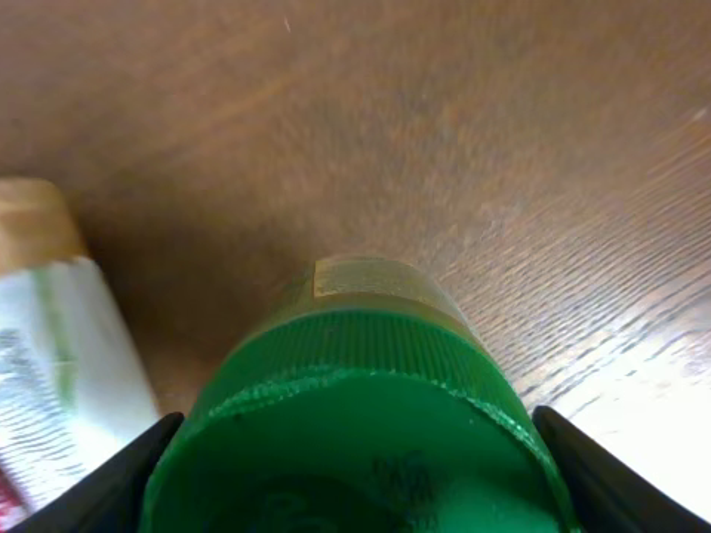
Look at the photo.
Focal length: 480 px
[request] Order pixel (452, 205) and pixel (245, 433) by distance to the camera: which is closest?
[reply] Pixel (245, 433) is nearer.
[request] Give the depth of pixel (305, 116) relative to the camera. Use mm.
[reply] It's roughly 191 mm from the lens.
[request] Give me the range from the camera to pixel (439, 210). Use mm.
[reply] 196 mm from the camera.
[request] Distance between pixel (611, 166) and pixel (305, 116) please
Use mm.
[reply] Looks like 132 mm.
[request] How far away from the viewer does pixel (544, 104) sit? Use mm.
[reply] 202 mm, roughly.
[request] Where along the depth axis is pixel (611, 166), counting from the camera? Use mm.
[reply] About 205 mm.
[request] In three-dimensional space, how far apart are pixel (544, 104) and pixel (245, 433)? Use mm.
[reply] Looks like 187 mm.
